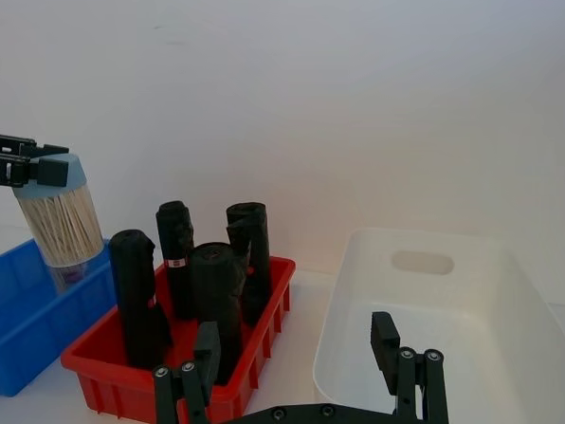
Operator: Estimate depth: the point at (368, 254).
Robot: 0.506 m
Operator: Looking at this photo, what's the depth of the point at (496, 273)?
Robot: 0.456 m
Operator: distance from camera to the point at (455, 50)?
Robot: 0.441 m
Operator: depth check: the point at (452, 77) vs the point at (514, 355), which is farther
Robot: the point at (452, 77)
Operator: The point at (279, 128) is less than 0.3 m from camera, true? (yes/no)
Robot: no
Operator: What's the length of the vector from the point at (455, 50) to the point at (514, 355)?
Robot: 0.350 m
